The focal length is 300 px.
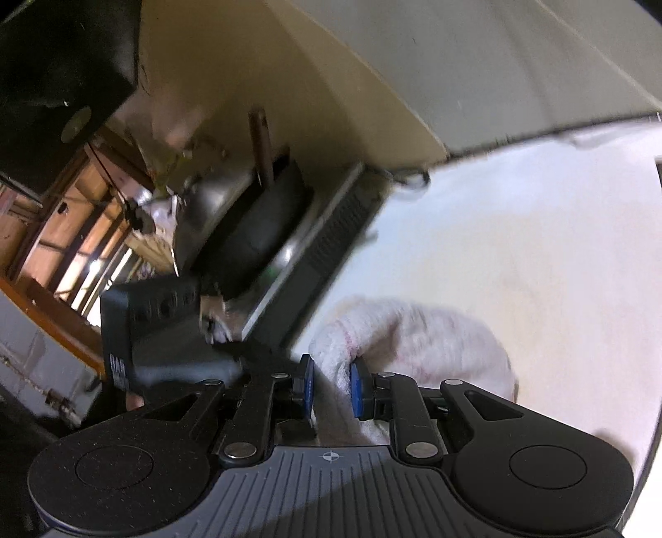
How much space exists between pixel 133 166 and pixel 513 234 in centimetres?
156.9

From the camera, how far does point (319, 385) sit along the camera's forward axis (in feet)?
0.39

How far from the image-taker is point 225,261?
41.7 centimetres

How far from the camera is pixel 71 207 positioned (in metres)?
2.45

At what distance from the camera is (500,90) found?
0.28m

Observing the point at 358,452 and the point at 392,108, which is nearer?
the point at 358,452

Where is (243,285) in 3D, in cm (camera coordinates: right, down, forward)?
(-13.0, 0.0, 45.7)

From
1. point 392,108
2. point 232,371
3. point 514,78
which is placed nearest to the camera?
point 232,371

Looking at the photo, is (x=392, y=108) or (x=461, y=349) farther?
(x=392, y=108)

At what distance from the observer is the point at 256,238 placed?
1.384 ft

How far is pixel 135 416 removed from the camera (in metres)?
0.06

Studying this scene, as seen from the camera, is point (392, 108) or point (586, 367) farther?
point (392, 108)

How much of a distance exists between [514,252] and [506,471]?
0.842 ft

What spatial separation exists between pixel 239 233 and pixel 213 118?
1.442 ft

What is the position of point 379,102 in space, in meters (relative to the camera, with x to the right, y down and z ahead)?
(0.074, -0.273, 0.401)

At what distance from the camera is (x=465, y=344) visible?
0.476ft

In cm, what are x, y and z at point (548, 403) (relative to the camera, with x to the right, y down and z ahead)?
(14.3, 7.7, 15.5)

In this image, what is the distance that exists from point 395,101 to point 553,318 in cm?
35.8

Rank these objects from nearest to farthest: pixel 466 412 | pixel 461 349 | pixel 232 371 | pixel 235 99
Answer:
pixel 466 412 < pixel 461 349 < pixel 232 371 < pixel 235 99

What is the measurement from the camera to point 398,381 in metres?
0.09

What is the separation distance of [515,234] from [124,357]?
1.127 ft

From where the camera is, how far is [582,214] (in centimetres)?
20.2

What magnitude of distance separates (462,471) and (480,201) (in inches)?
13.67
